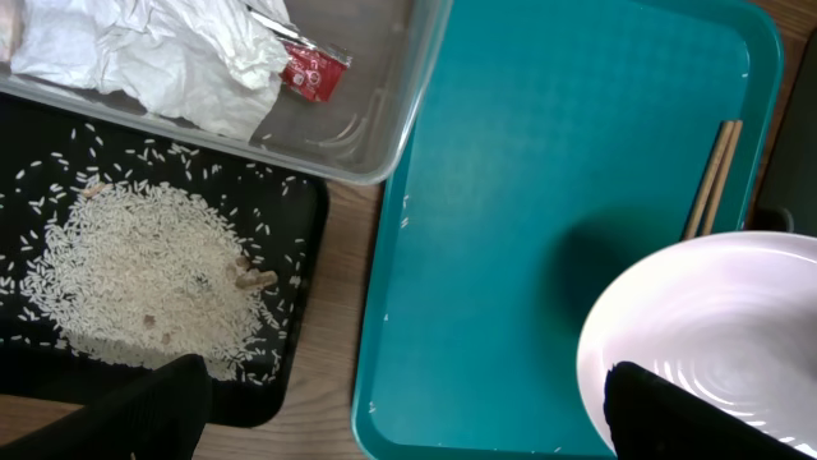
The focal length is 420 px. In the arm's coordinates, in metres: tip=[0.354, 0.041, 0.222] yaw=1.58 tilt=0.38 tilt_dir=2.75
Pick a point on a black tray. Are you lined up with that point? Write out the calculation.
Black tray: at (44, 375)
Spot straight below the gripper: (363, 242)
Gap right in the image ≈ -0.229 m
Gap up in the image ≈ -0.095 m
Image right, in the arm's axes = (cos(yaw), sin(yaw)) = (cos(1.58), sin(1.58)) = (-0.009, 1.000)
Image up, in the arm's axes = (-sin(yaw), cos(yaw)) = (-1.000, -0.009)
Move = gap right * image right + gap up * image up = -0.229 * (-0.009, 1.000) + (-0.095) * (-1.000, -0.009) = (0.097, -0.228) m
Target = tip + move = (0.354, 0.041) + (0.097, -0.228) = (0.451, -0.187) m
Length of the move = sqrt(0.097^2 + (-0.228)^2) = 0.248 m
Lined up (within 0.02 m)? 0.248 >= 0.02, so no
